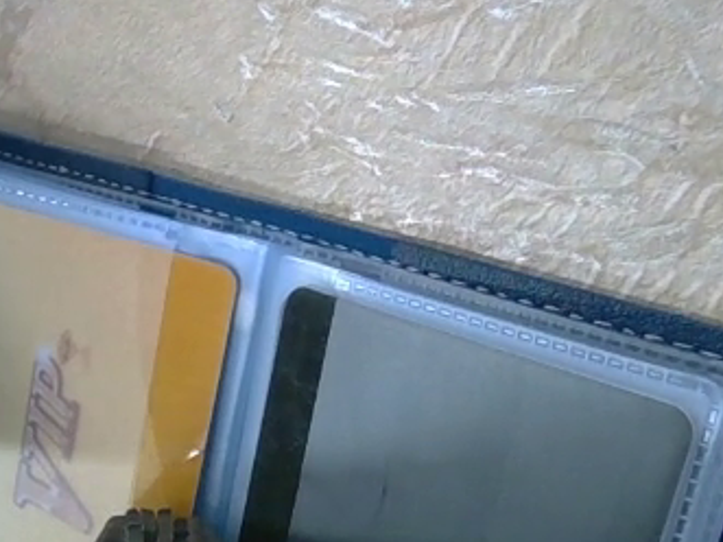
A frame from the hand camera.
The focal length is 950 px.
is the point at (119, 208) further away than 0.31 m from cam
no
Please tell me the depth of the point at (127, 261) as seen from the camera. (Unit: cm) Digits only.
15
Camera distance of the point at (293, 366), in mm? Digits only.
138
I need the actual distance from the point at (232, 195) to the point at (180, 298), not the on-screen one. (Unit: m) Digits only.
0.02
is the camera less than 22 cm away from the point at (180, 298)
yes
